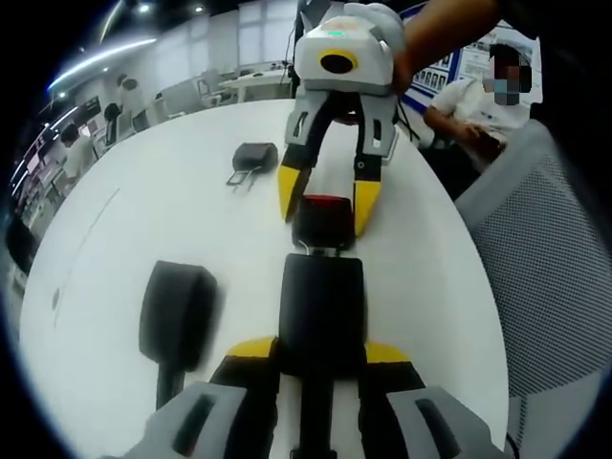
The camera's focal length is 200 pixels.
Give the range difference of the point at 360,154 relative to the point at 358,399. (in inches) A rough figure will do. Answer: Roughly 2 inches.
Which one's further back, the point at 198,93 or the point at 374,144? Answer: The point at 198,93, by depth.
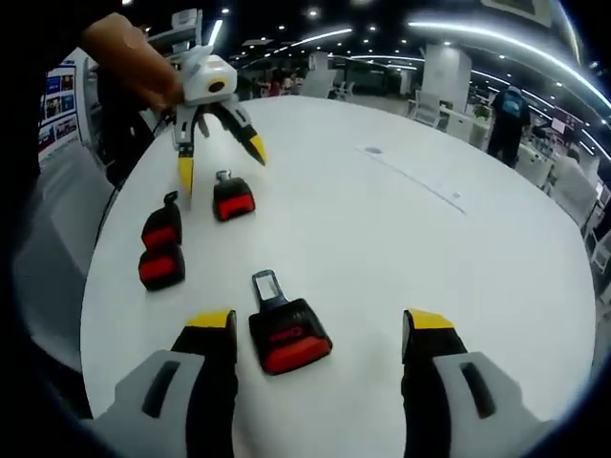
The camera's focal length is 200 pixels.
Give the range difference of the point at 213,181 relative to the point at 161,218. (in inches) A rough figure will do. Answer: Roughly 5 inches.
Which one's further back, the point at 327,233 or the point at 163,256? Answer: The point at 327,233, by depth.
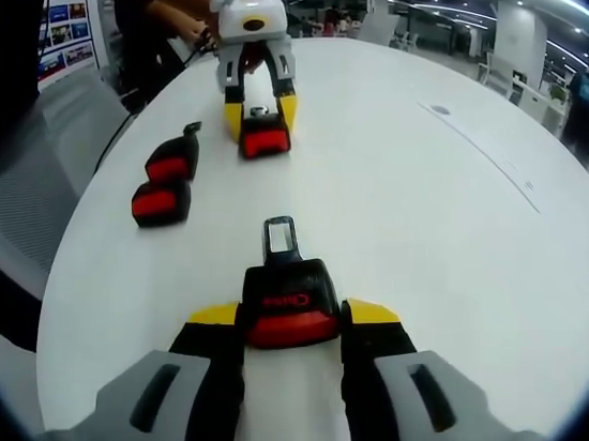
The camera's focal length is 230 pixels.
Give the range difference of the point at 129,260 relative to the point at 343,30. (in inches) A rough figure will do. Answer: Roughly -118 inches.
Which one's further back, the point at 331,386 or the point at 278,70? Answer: The point at 278,70, by depth.
